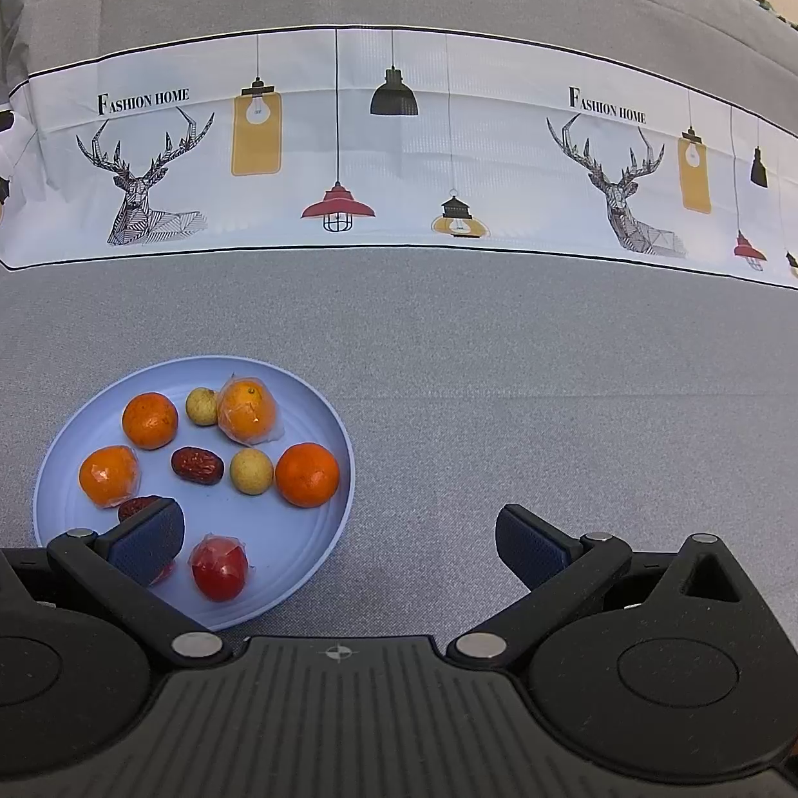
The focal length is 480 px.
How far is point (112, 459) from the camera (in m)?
0.262
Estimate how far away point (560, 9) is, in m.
0.433
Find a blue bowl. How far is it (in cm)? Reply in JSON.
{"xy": [288, 543], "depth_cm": 25.6}
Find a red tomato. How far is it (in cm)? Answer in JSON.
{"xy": [217, 558], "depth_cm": 22.3}
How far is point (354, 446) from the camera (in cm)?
30.9
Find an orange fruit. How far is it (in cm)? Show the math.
Pixel: (306, 471)
Endpoints: (307, 442), (307, 507)
Size in pixels = 507 - 442 = 65 px
Physical size: about 3.6 cm
Distance = focal length * physical size / size in pixels = 480 * 3.6 / 65 = 26.6 cm
